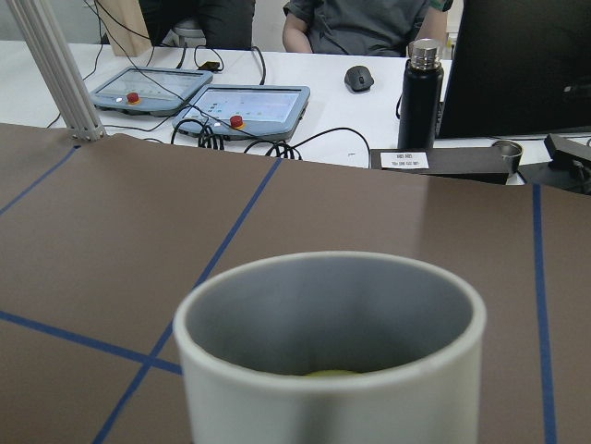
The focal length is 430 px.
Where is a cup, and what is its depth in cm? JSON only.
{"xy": [394, 321], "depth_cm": 14.2}
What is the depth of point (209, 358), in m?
0.098
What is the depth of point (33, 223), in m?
0.667
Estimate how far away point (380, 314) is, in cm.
14.4
